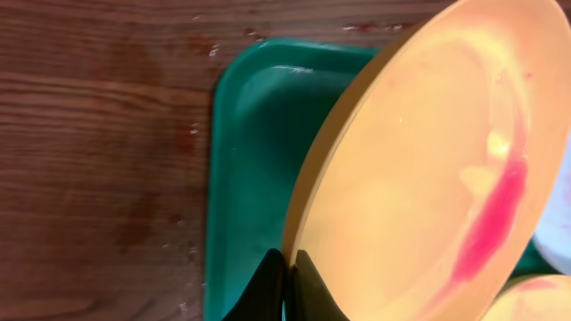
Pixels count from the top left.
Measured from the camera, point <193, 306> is 229 mm away.
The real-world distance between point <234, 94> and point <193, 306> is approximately 168 mm.
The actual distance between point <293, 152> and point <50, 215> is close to 180 mm.
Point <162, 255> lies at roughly 220 mm from the camera.
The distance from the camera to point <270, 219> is 228 mm.
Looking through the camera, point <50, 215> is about 203 mm away.
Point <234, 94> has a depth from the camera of 210 mm.
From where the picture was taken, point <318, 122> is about 224 mm away.
